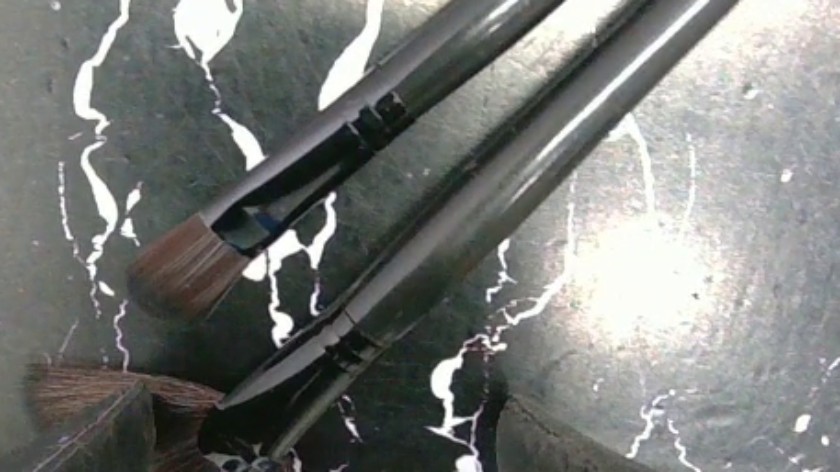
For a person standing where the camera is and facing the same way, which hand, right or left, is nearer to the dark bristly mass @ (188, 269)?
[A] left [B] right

[A]

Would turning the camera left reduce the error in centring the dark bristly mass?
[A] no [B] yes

[B]

